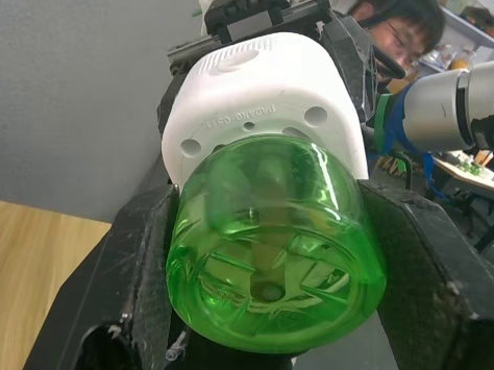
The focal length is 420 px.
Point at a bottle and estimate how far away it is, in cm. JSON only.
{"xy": [270, 245], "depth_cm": 7.8}
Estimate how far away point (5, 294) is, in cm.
36.6
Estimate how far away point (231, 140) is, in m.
0.105
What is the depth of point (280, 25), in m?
0.172
